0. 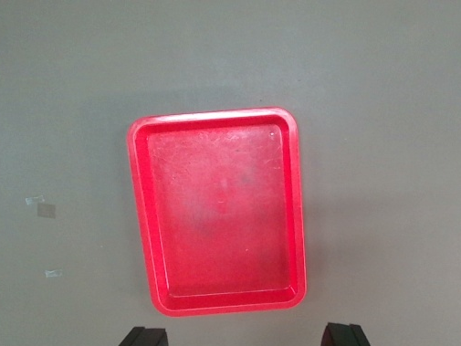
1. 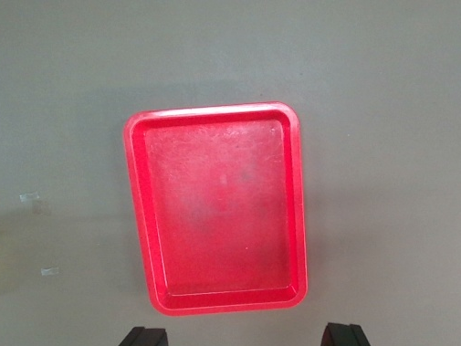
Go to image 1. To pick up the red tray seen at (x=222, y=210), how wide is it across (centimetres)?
about 26.7 centimetres
